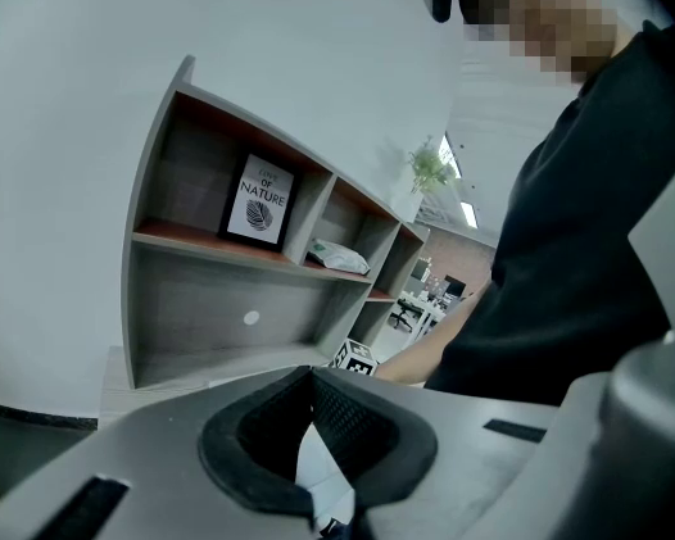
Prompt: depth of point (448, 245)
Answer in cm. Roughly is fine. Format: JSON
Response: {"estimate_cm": 510}

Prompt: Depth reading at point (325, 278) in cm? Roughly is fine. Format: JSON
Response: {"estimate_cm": 68}

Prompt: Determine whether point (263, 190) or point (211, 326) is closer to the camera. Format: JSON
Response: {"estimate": "point (263, 190)"}

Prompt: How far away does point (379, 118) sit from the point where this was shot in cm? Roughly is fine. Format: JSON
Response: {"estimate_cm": 54}

